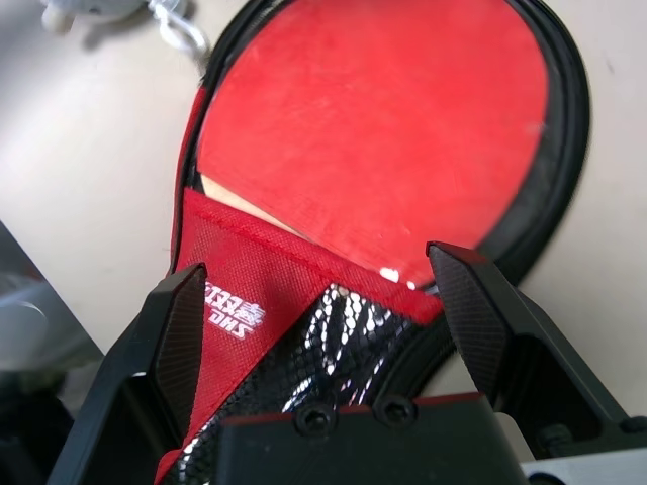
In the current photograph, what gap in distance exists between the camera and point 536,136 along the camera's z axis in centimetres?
16.5

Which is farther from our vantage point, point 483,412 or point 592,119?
point 592,119

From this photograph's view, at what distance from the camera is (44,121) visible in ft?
0.718

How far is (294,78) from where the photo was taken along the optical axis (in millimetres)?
191

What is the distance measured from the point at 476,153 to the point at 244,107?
0.109 m

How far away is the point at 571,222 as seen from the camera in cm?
17.2

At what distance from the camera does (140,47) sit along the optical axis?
219mm

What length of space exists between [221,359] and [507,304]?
113 mm

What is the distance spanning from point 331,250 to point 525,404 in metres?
0.094

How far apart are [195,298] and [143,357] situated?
1.26 inches

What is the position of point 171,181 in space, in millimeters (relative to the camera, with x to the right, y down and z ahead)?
(-70, -29, 191)

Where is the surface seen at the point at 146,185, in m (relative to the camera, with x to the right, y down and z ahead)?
(-0.084, -0.028, 0.194)

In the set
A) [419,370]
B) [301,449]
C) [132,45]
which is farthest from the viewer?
[132,45]

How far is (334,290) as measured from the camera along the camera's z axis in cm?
15.8

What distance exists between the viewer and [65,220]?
0.652 feet

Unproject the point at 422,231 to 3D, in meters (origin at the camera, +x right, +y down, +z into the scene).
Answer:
(0.043, -0.004, 0.162)

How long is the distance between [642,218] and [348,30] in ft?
0.506

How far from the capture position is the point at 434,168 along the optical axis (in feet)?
0.549

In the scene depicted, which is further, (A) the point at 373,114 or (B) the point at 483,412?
(A) the point at 373,114

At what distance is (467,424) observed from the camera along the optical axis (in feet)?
0.203

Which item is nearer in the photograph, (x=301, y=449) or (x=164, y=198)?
(x=301, y=449)

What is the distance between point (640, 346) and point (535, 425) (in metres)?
0.113

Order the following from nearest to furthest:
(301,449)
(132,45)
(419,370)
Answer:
(301,449) < (419,370) < (132,45)
